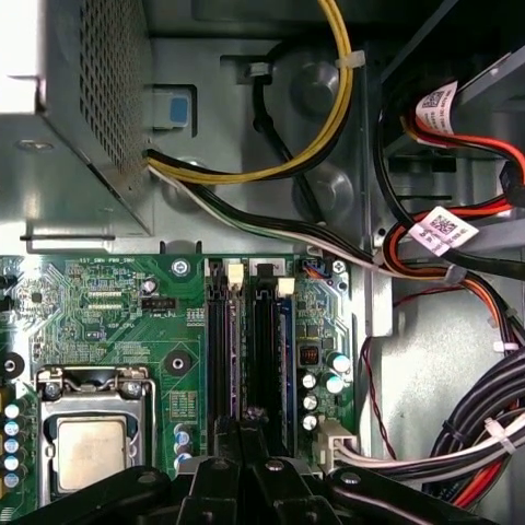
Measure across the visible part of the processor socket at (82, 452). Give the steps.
Actual size: about 3.1 cm
Edge pixels: (55, 454), (126, 451)
Size in pixels = sqrt((126 - 55)^2 + (454 - 451)^2) = 71 px
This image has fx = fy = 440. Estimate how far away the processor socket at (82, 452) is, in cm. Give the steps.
Depth = focal length * actual size / size in pixels = 440 * 3.1 / 71 = 19.2 cm
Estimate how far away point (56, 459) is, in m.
0.188
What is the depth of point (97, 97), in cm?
9.1
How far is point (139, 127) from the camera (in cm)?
15.9
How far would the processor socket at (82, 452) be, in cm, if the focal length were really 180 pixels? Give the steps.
Depth = focal length * actual size / size in pixels = 180 * 3.1 / 71 = 7.9 cm
